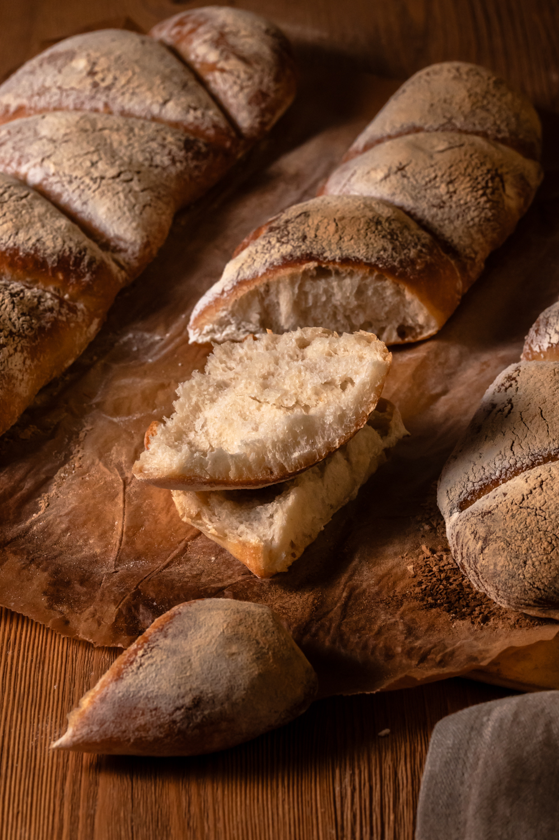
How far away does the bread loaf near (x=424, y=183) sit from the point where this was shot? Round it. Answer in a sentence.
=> The bread loaf near (x=424, y=183) sits about 21 in away.
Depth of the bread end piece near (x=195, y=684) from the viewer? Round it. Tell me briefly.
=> Estimated at 15 in.
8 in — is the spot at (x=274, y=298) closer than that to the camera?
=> No.
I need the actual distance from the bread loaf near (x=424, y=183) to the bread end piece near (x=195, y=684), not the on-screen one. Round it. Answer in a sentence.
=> They're about 11 in apart.
